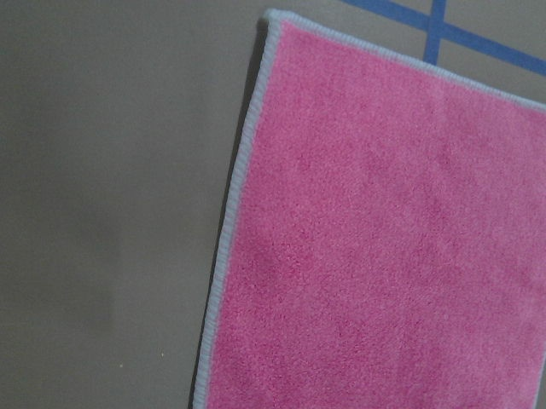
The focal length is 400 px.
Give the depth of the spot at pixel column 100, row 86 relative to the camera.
18.4 cm, roughly.

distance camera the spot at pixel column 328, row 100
Estimated at 21.7 cm.

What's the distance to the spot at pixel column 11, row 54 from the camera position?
That's 17.2 cm.

